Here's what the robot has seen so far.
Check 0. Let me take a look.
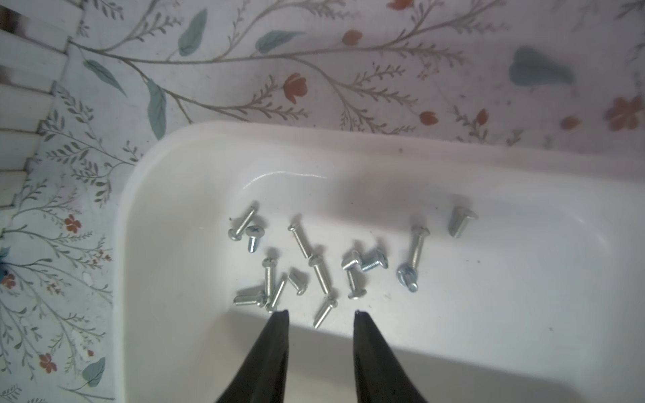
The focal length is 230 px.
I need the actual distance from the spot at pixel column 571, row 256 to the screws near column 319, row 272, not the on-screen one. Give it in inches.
Approximately 5.5 in
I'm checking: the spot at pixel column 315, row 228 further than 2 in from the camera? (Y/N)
Y
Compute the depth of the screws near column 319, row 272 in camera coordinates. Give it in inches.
Approximately 5.8 in
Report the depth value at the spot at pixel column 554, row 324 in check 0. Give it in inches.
Approximately 5.0 in
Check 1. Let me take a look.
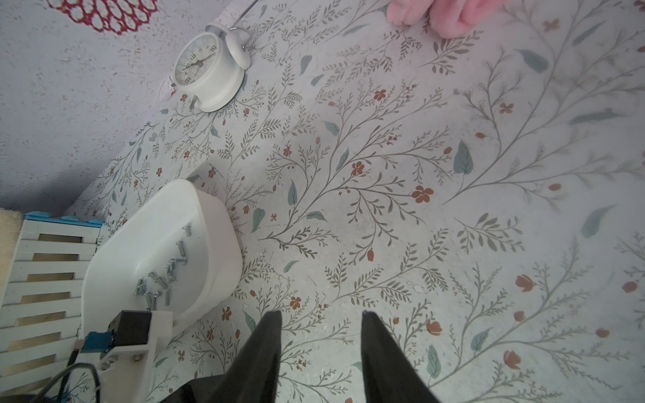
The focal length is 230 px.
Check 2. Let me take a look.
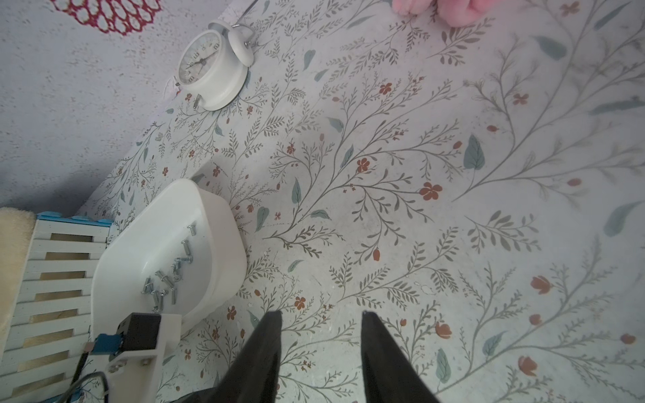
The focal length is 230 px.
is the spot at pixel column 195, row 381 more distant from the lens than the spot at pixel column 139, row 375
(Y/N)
Y
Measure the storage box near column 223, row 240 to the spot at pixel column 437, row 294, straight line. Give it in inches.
Approximately 9.0 in
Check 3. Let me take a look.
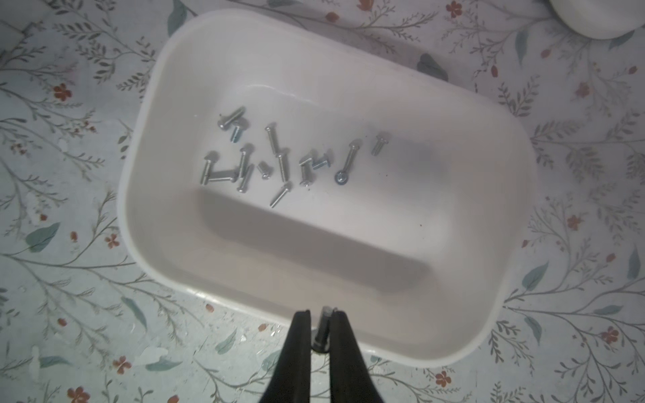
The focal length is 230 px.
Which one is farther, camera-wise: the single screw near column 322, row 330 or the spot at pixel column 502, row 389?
The spot at pixel column 502, row 389
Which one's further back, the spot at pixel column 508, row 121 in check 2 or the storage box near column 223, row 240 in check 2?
The storage box near column 223, row 240 in check 2
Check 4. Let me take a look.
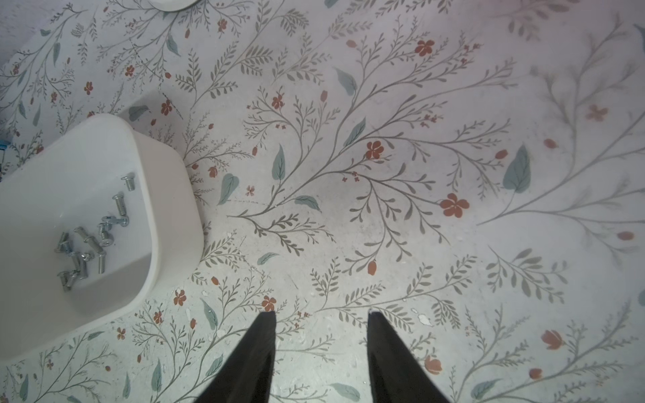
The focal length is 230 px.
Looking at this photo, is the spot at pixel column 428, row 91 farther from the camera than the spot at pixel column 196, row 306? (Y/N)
N
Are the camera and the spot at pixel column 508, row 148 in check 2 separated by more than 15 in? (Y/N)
N
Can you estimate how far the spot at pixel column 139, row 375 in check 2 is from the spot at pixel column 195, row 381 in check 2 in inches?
Approximately 4.8 in
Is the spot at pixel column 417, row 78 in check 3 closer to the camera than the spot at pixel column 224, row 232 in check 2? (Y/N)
Y
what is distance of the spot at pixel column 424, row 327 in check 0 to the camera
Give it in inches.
Approximately 5.6 in
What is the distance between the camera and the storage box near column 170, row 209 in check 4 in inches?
Approximately 7.6 in
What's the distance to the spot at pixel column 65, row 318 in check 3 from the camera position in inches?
Approximately 7.9 in
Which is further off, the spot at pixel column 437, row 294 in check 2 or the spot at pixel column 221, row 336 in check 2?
The spot at pixel column 221, row 336 in check 2
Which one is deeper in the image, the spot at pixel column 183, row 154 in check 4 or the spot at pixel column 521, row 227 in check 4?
The spot at pixel column 183, row 154 in check 4
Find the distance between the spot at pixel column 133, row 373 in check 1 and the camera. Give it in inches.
Approximately 8.1 in
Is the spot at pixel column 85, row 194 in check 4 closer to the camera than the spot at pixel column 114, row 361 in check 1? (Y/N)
N
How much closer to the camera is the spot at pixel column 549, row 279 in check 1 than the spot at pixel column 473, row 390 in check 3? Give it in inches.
1.3 in
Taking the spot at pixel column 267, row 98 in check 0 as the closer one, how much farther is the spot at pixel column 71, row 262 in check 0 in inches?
Approximately 1.6 in
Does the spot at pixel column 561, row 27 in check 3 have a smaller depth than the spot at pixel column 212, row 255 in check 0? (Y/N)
N
